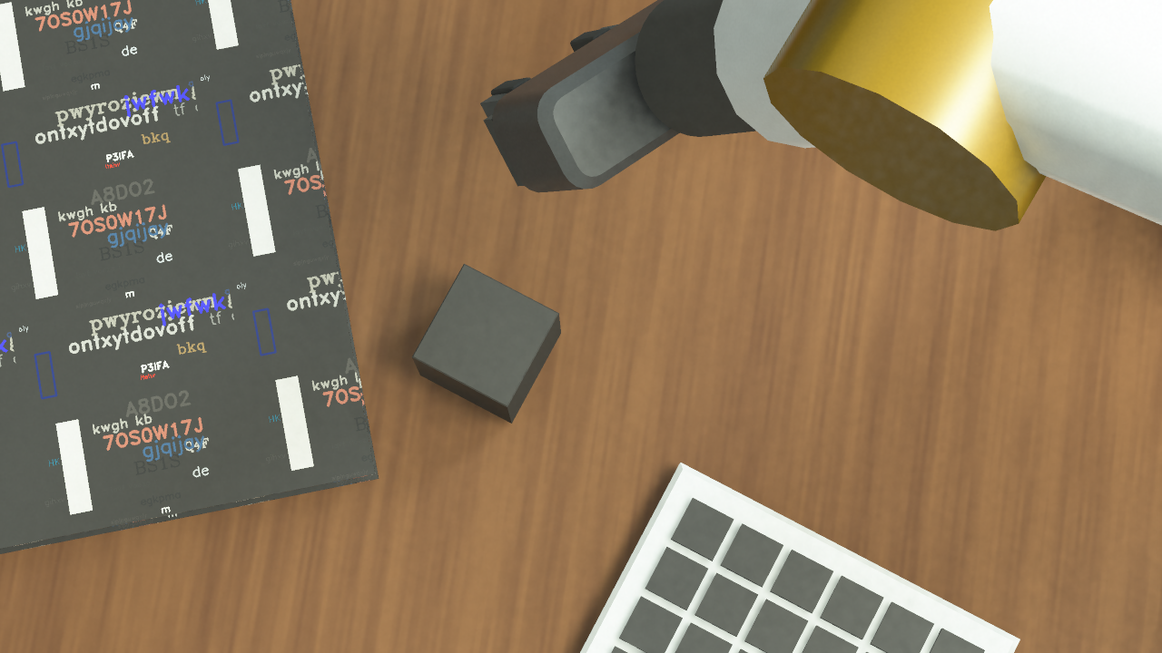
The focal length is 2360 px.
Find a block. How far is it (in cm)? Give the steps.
Pixel: (487, 343)
Edge pixels: (459, 395), (516, 290)
Span in the image = sqrt((516 - 459)^2 + (395 - 290)^2) = 119 px
Physical span: about 4.2 cm
Distance from the camera = focal length * physical span / span in the image = 2360 * 4.2 / 119 = 83.3 cm
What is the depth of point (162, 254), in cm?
83.0
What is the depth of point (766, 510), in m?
0.810
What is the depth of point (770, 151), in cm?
84.8
